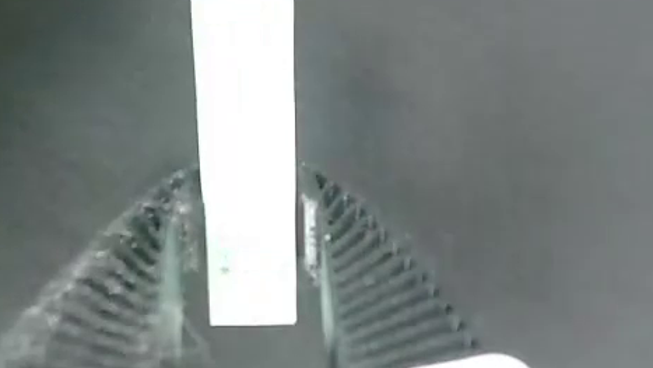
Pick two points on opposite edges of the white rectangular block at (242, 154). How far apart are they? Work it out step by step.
True span ≈ 1.8 cm
Opposite edges: (200, 155), (293, 154)
Span in pixels = √((293 - 200)² + (155 - 154)²) = 93 px
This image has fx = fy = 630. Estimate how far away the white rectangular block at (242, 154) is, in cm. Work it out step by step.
Distance from the camera = focal length · true span / span in pixels = 630 · 1.8 / 93 = 12.2 cm
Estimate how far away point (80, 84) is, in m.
0.18
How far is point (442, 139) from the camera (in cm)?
21.0
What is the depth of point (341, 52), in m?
0.20
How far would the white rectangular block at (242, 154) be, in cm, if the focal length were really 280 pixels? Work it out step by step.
Distance from the camera = focal length · true span / span in pixels = 280 · 1.8 / 93 = 5.4 cm
